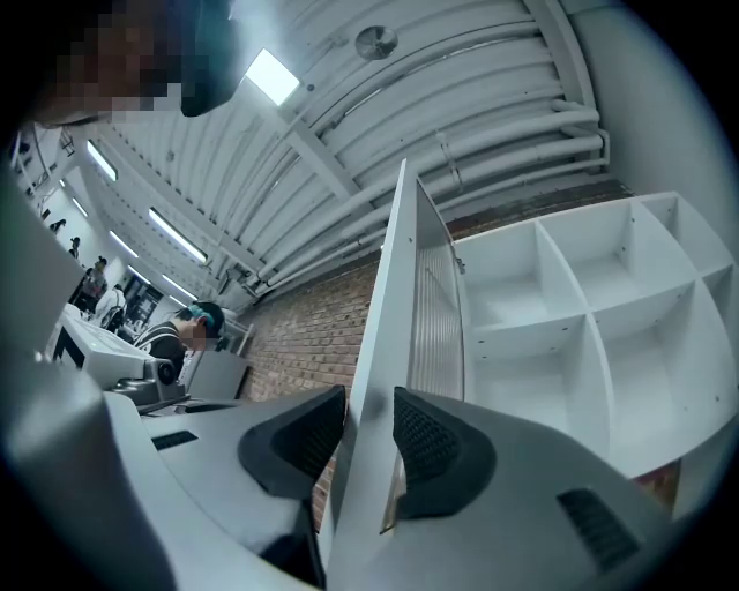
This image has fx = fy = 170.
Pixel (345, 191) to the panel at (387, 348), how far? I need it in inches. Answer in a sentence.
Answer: The real-world distance between pixel (345, 191) and the panel at (387, 348) is approximately 54.9 inches.
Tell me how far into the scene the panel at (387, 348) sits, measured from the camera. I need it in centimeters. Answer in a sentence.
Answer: Relative to the camera, the panel at (387, 348) sits at a depth of 12.5 centimeters.
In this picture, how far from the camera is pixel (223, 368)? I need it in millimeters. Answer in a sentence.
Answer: Looking through the camera, pixel (223, 368) is about 1405 millimeters away.
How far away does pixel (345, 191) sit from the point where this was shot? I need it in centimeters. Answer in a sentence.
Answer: Looking through the camera, pixel (345, 191) is about 119.8 centimeters away.
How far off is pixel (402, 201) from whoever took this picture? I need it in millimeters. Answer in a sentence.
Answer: From the lens, pixel (402, 201) is about 208 millimeters away.
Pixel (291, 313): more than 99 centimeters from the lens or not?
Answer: Yes.
